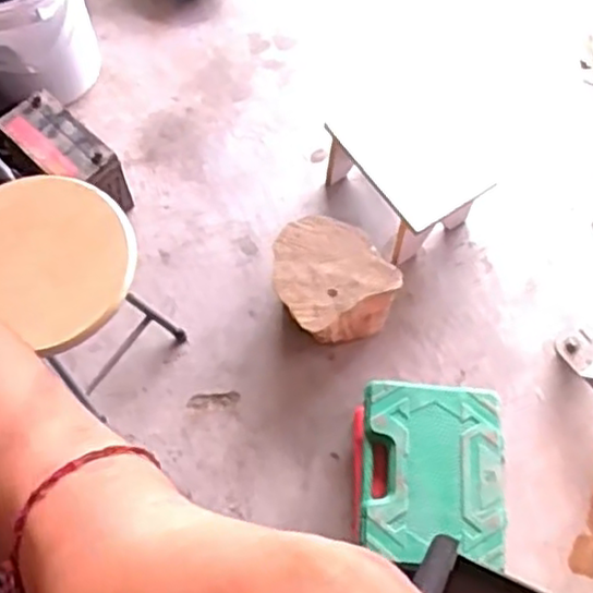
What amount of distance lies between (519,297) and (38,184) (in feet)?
3.241

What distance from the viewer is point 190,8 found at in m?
1.771

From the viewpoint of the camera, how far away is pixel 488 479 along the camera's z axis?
1.191m

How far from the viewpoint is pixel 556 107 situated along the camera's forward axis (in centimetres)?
186.1

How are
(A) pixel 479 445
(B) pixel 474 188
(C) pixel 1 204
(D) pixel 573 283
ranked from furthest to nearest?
(B) pixel 474 188 > (D) pixel 573 283 > (A) pixel 479 445 > (C) pixel 1 204

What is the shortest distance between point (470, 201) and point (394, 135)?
0.228 metres

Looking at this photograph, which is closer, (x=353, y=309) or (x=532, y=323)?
(x=353, y=309)

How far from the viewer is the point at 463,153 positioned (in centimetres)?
177.7

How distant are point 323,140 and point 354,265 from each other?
0.374 m

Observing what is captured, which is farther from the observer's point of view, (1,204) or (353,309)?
(353,309)

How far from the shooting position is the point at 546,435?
4.715 ft

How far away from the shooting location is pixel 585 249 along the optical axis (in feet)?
5.341

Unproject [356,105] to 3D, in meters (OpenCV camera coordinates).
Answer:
(0.138, -0.436, 1.685)

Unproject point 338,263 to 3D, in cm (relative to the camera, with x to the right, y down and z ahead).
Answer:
(7.6, -6.1, 135.7)

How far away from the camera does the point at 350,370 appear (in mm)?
1436

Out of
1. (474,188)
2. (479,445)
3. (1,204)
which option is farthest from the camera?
(474,188)

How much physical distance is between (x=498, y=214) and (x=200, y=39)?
820 millimetres

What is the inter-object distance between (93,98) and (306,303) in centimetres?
72.4

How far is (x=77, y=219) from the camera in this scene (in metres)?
1.063

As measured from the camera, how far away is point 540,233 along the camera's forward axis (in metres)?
1.657

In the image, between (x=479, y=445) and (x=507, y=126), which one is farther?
(x=507, y=126)

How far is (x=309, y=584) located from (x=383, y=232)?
1.495 m

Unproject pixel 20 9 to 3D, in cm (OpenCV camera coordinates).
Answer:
(-51.4, -53.4, 136.1)
